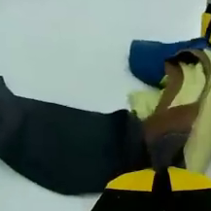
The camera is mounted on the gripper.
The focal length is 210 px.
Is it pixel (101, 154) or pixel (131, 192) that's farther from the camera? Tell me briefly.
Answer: Checking pixel (101, 154) against pixel (131, 192), the farther from the camera turns out to be pixel (101, 154).
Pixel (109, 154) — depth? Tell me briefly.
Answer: The camera is separated from pixel (109, 154) by 22.5 cm.
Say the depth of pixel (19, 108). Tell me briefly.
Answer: In camera coordinates, pixel (19, 108) has a depth of 24.8 cm.
